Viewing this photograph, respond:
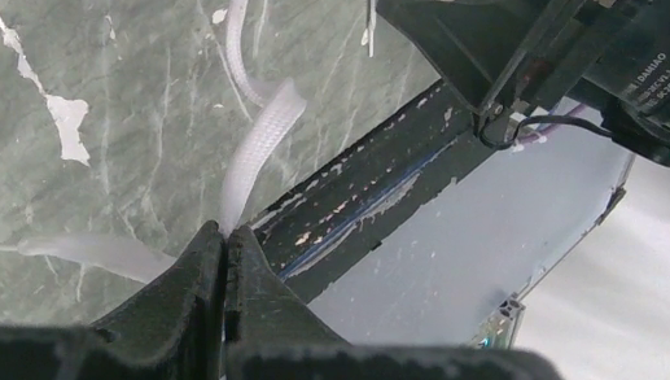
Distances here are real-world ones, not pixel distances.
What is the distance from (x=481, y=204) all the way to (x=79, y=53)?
45.1 cm

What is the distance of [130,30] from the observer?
0.712ft

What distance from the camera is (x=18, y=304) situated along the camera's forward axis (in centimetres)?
24.9

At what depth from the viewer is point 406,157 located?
0.43 meters

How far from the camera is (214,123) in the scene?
0.28 m

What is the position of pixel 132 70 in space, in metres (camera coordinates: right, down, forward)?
(-0.086, -0.051, 0.228)

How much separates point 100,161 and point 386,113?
20.1 cm

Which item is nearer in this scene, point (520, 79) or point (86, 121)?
point (86, 121)

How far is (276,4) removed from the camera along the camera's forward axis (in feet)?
0.87

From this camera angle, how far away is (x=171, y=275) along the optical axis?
10.1 centimetres

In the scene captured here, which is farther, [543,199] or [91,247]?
[543,199]

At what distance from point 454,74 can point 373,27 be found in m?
0.06

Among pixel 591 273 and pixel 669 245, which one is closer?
pixel 669 245

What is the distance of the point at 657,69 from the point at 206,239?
0.20m

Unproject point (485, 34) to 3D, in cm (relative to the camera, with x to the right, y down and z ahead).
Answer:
(6.8, -7.2, 26.6)

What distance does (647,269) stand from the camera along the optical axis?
4.143 feet

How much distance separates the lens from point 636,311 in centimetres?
138.9

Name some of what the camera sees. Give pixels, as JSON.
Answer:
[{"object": "white lace", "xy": [255, 144]}]
